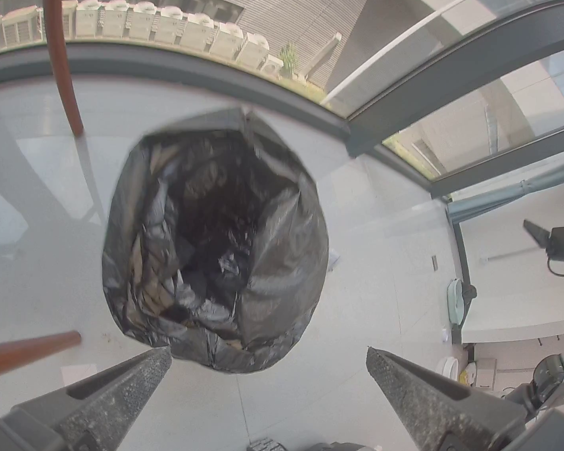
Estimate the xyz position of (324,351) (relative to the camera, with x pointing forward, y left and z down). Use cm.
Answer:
(51.8, -12.8, 35.4)

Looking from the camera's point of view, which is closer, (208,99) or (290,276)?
(290,276)

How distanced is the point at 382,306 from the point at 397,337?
0.21m

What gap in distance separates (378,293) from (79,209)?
0.95 meters

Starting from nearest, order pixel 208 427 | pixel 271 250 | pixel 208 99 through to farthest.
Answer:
pixel 271 250, pixel 208 427, pixel 208 99

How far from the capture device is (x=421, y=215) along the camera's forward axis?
141.1cm

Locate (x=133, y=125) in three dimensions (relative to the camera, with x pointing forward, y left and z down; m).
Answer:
(0.391, 0.338, -0.247)

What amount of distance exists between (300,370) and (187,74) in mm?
870

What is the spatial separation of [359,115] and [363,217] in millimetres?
459

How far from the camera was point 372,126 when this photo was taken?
81.7cm

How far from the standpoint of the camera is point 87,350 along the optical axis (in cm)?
21.8

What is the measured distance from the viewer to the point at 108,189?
32.5 centimetres

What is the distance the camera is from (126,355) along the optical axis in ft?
0.84

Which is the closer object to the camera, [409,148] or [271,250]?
[271,250]

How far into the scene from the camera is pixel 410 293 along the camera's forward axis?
3.144 ft

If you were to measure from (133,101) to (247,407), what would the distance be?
78.5 centimetres

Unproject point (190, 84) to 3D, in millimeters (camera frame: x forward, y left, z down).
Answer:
(516, 258, -426)

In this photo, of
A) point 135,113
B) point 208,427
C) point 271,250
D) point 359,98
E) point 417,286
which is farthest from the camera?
point 417,286

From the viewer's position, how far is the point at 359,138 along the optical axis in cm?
87.0

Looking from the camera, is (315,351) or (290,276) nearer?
(290,276)

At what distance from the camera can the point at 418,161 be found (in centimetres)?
140.9

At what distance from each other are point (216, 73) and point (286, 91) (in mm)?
266

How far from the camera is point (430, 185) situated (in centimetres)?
178.6
